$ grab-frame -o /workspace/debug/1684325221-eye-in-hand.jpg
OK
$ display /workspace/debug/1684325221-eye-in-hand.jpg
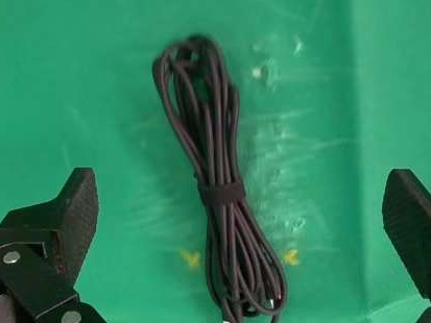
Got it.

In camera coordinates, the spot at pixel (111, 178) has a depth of 305 millimetres.
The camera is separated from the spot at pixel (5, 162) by 315 millimetres.
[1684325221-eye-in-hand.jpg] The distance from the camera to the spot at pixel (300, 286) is 301 millimetres.
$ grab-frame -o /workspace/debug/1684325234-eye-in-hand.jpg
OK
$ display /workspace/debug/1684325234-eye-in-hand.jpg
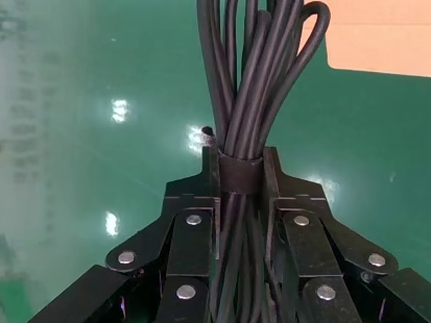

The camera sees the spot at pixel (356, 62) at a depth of 463 millimetres.
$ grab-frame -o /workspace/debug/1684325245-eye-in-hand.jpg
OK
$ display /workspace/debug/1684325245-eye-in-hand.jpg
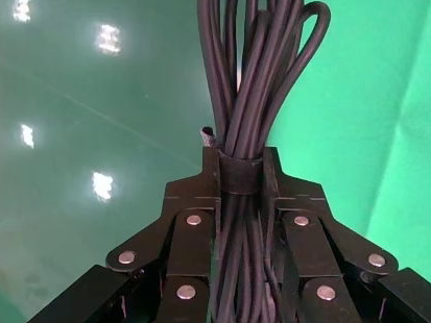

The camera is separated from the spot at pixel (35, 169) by 784 millimetres.
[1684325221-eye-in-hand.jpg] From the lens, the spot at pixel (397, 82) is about 265 millimetres away.
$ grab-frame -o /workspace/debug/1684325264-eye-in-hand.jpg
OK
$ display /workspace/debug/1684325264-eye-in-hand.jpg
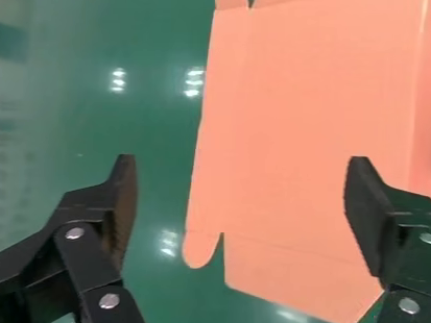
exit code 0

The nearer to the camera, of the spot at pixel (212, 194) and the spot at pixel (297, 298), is the spot at pixel (297, 298).
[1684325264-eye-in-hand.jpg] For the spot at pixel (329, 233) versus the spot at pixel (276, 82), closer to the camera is the spot at pixel (329, 233).
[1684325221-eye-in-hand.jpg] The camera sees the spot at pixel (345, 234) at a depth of 289 millimetres.
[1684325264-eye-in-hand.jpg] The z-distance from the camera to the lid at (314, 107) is 410 millimetres.
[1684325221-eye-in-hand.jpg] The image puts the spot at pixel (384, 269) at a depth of 290 millimetres.
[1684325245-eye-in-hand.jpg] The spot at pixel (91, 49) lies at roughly 587 millimetres from the camera.
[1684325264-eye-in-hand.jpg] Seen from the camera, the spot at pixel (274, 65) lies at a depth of 451 millimetres.
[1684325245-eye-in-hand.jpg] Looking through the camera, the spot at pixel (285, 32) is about 144 millimetres away.
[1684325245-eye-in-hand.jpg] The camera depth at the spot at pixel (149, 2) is 495 millimetres.
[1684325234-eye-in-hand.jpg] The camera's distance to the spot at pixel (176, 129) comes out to 791 millimetres.
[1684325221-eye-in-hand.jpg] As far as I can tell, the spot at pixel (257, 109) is 281 millimetres from the camera.
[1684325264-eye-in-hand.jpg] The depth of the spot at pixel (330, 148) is 393 millimetres.
